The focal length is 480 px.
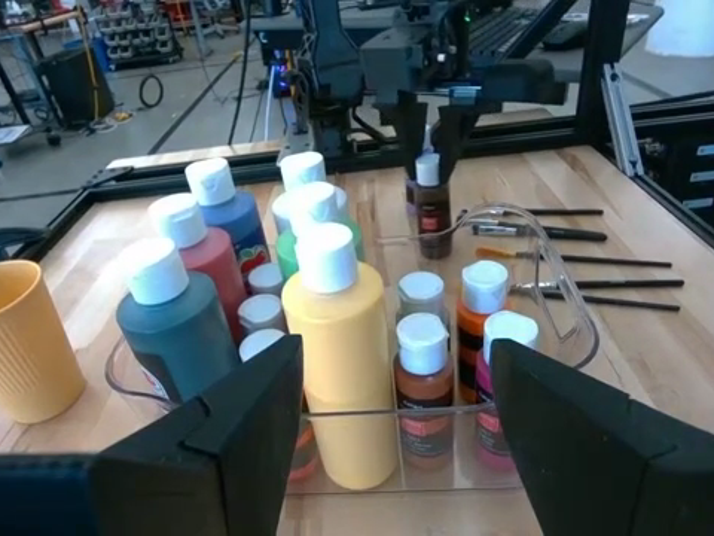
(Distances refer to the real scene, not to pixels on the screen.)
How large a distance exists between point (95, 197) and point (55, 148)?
3.63 metres

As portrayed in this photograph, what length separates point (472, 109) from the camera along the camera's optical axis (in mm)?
390

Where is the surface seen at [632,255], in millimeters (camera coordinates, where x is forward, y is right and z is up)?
(455, 261, 12)

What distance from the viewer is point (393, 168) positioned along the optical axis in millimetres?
687

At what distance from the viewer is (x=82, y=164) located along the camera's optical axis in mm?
3285

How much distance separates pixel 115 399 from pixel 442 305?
27.1 centimetres

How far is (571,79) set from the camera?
784mm

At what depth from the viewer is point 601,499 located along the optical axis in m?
0.07

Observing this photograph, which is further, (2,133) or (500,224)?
(2,133)

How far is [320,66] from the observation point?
57.3 cm

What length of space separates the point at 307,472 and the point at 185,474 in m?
0.26

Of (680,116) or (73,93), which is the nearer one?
(680,116)

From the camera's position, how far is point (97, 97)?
381.8 centimetres

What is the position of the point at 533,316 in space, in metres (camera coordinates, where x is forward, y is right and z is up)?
(0.404, 0.148, -0.041)

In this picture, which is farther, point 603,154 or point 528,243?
point 603,154

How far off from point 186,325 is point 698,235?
19.11 inches

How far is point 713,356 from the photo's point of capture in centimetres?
34.5
